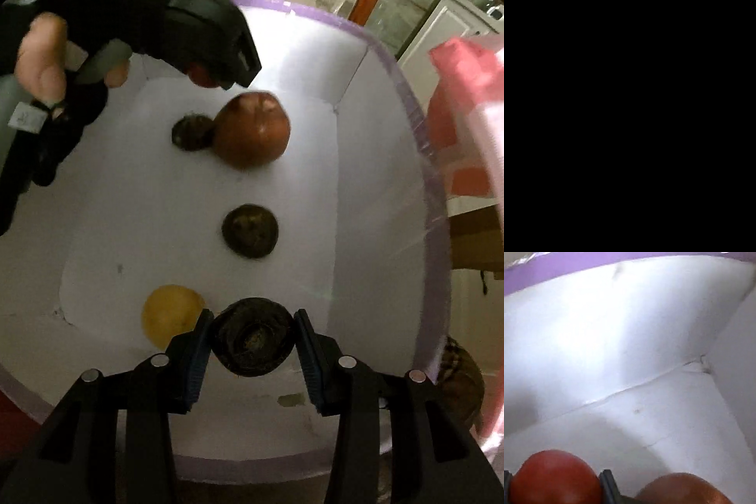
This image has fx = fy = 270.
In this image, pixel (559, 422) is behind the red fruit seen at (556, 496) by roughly 8.2 centimetres.
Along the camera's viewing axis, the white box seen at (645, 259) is 10.8 centimetres out.
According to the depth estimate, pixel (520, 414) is 14.9 centimetres from the camera.
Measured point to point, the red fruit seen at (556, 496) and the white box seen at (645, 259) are 10.3 centimetres apart.
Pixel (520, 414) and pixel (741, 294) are 15.5 centimetres apart.
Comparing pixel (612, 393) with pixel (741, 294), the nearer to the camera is pixel (741, 294).
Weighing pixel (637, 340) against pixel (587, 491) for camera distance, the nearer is pixel (587, 491).
